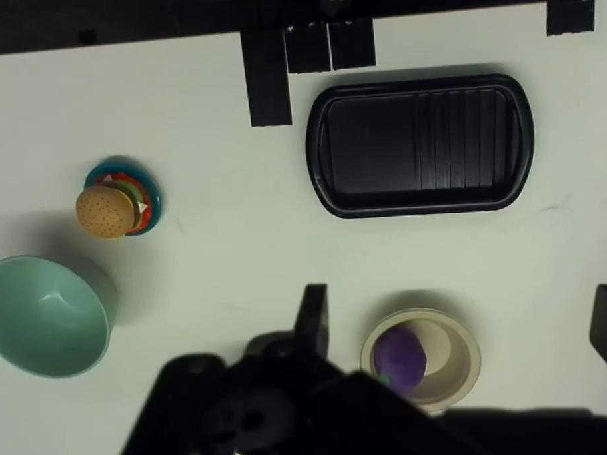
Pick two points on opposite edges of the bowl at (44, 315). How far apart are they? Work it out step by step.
Physical size ≈ 14.8 cm
Edge pixels: (23, 370), (59, 264)
Apparent size = sqrt((59 - 23)^2 + (370 - 264)^2) = 112 px
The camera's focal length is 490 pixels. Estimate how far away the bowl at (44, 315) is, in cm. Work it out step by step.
Depth = focal length * physical size / apparent size = 490 * 14.8 / 112 = 64.8 cm
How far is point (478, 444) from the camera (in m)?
0.078
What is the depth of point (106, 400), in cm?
74.1
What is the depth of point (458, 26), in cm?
53.9
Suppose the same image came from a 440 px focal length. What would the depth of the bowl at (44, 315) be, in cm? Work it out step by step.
Depth = focal length * physical size / apparent size = 440 * 14.8 / 112 = 58.1 cm
